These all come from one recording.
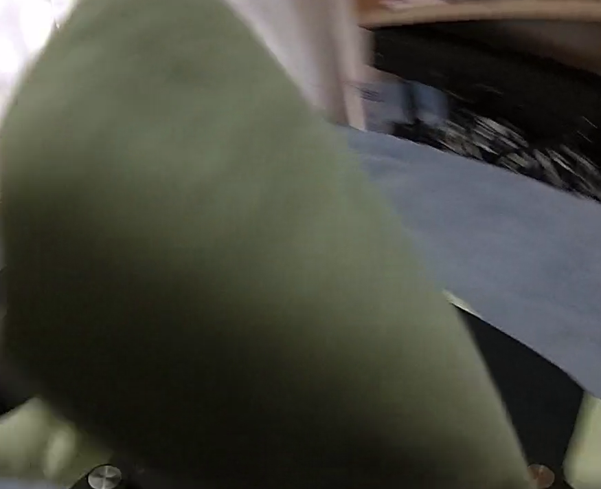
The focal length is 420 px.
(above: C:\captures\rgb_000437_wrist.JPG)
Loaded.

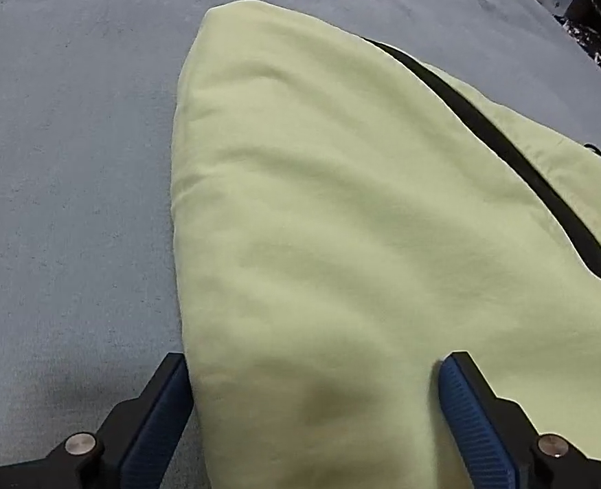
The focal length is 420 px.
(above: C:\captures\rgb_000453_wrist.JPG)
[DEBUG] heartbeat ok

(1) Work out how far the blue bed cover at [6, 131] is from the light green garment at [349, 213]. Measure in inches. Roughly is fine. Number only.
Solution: 6
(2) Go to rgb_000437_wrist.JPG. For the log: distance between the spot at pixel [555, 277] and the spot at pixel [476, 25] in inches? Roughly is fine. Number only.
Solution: 37
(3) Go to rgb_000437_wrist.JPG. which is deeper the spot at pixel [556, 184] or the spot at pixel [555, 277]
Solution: spot at pixel [556, 184]
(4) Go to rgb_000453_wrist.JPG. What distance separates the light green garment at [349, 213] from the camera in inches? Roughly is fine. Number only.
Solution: 5
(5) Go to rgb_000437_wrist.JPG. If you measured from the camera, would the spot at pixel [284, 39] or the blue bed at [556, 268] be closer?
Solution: blue bed at [556, 268]
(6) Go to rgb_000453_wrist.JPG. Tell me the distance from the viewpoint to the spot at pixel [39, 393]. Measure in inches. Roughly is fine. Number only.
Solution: 4
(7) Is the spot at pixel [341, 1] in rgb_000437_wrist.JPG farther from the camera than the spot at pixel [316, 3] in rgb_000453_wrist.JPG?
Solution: yep
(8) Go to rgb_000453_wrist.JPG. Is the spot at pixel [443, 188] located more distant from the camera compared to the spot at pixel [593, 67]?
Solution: nope
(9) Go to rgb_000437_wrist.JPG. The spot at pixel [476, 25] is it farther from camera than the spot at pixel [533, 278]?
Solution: yep
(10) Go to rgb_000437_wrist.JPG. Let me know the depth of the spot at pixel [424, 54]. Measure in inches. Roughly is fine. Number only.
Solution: 36
